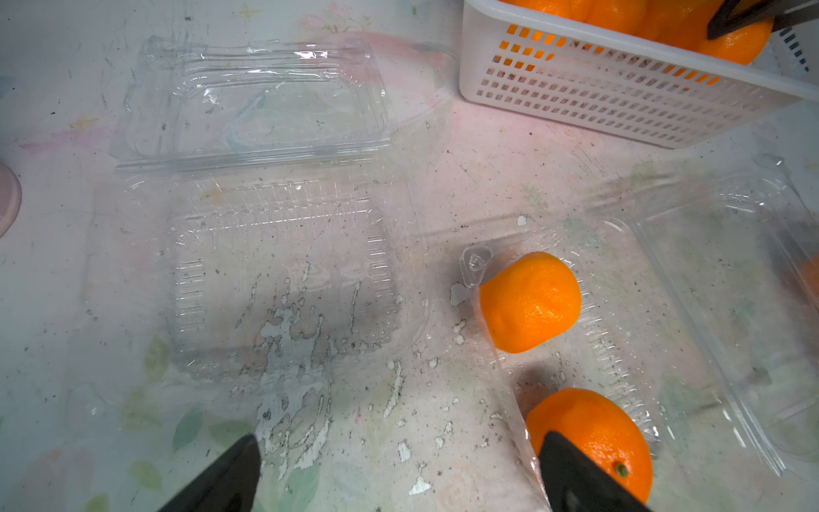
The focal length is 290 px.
- the emptied container at x=283, y=266 camera range: 242 mm.
- lateral correction for the emptied container at x=283, y=266: Left.
